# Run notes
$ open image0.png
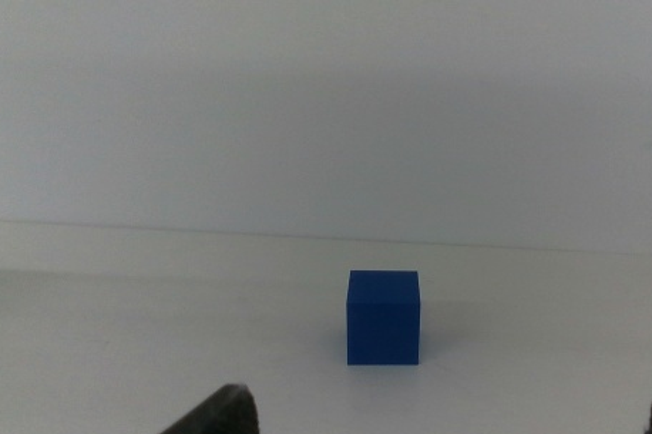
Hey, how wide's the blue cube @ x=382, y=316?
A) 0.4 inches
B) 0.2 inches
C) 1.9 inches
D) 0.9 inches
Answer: C
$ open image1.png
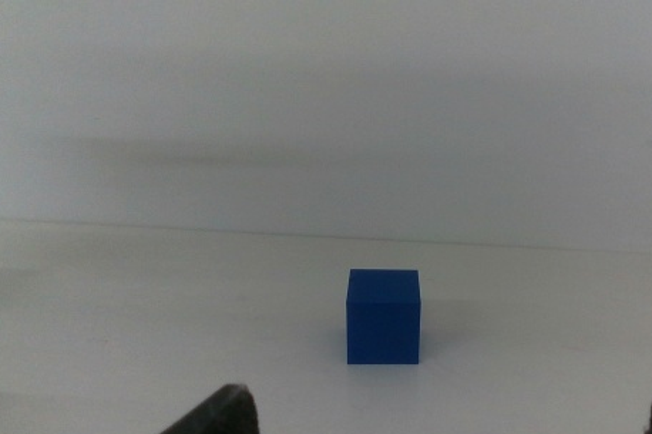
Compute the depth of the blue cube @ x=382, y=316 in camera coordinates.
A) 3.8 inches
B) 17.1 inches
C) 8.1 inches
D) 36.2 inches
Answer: B
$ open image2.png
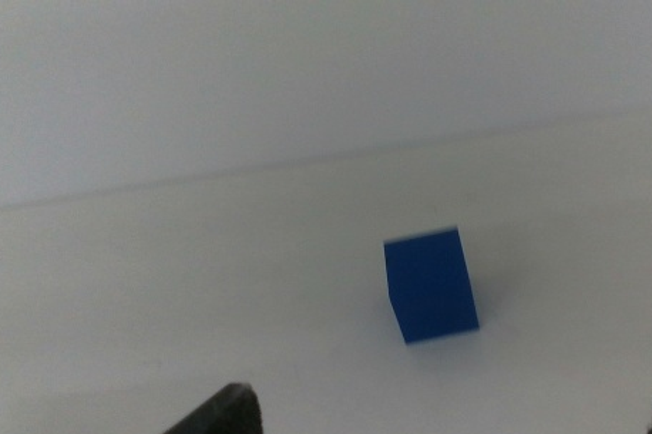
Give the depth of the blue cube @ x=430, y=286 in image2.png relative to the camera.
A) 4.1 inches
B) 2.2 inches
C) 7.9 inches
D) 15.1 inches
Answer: D
